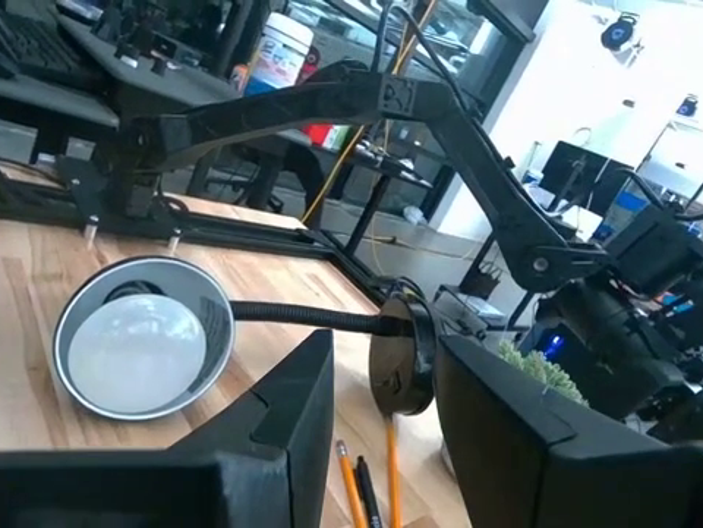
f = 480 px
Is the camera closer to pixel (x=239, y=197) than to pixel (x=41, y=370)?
No
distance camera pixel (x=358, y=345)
About 628 mm
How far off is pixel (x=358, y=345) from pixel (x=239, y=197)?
About 2719 mm
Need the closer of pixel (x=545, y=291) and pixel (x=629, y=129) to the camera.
Pixel (x=545, y=291)
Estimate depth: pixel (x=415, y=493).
About 427 mm
